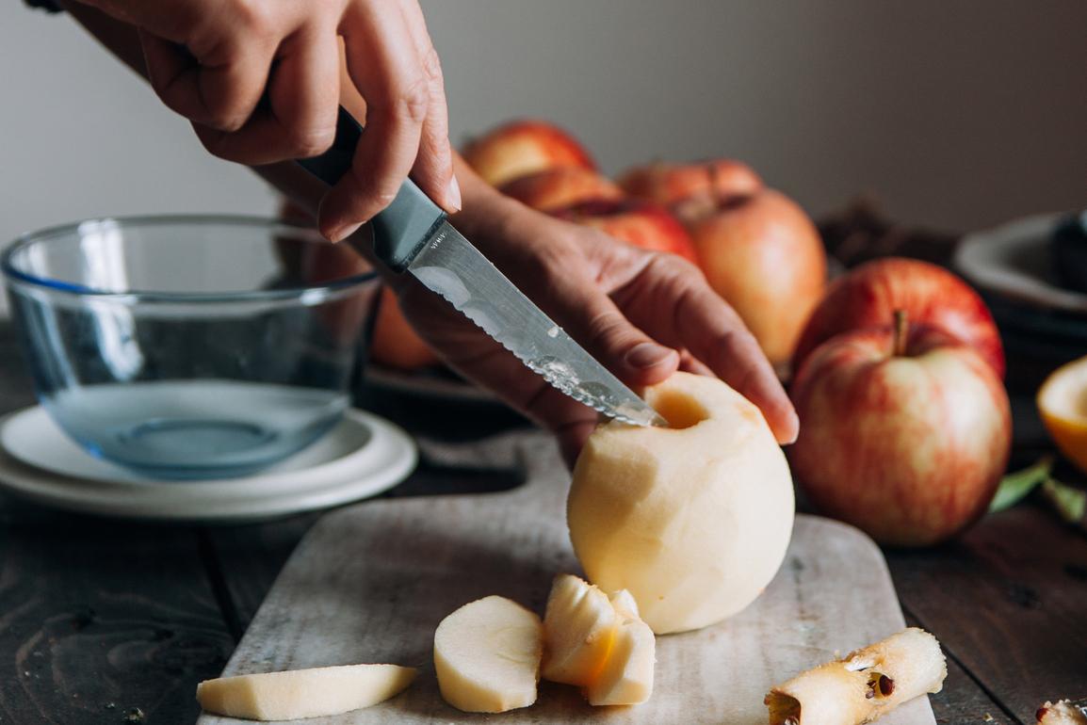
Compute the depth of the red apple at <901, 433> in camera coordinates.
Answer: 65.0 cm.
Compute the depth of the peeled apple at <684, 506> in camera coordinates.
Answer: 55.4 cm.
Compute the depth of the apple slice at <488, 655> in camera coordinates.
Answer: 52.9 cm.
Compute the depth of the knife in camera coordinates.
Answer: 56.5 cm.
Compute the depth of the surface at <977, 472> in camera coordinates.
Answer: 65.4 cm.
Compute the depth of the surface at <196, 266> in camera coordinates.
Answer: 77.3 cm.
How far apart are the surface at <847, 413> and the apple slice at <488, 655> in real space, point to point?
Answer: 19.3 cm.
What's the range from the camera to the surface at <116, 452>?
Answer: 66.7 cm.
